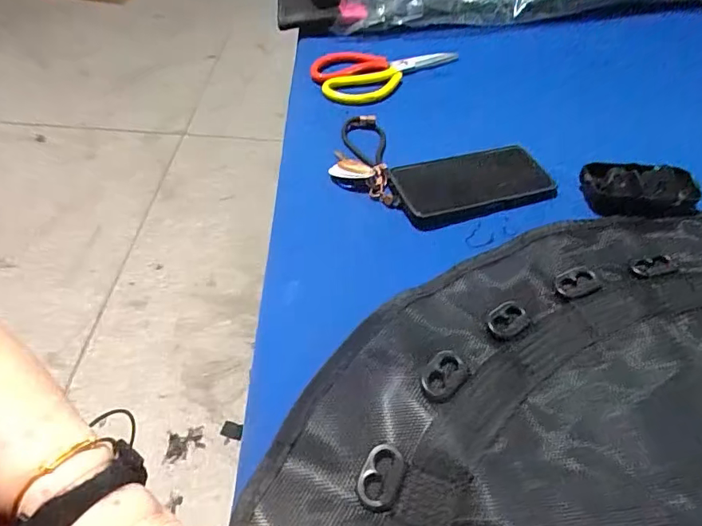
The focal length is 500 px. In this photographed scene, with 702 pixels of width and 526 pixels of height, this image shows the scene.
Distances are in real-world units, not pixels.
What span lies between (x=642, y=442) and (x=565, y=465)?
0.203ft

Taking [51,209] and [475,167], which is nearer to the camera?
[475,167]

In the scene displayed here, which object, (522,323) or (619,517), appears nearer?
(619,517)

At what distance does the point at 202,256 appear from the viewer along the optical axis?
4.673 feet

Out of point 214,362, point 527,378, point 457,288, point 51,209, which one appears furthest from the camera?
point 51,209

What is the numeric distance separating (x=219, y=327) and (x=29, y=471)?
1002mm

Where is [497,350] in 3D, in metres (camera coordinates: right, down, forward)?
(0.113, 0.067, 0.385)

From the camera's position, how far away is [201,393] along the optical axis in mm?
1145

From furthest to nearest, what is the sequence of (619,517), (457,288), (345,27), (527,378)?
1. (345,27)
2. (457,288)
3. (527,378)
4. (619,517)

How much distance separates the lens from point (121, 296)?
1.328m

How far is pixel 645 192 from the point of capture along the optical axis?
1.682 ft

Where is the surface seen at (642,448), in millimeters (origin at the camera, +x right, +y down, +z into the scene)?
(198, 126, 343)

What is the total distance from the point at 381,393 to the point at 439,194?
0.230 meters

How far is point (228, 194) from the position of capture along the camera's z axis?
1661 millimetres

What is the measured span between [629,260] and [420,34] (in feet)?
1.581

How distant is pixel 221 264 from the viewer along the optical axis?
4.588 ft

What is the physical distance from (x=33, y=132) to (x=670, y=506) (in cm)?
216.4

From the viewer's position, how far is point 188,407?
1.123m

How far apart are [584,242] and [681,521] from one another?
25.0cm

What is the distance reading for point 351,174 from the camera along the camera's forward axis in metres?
0.510

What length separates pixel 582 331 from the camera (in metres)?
0.406

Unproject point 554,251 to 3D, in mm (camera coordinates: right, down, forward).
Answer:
(190, -11, 467)

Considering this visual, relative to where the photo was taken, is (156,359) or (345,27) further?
(156,359)
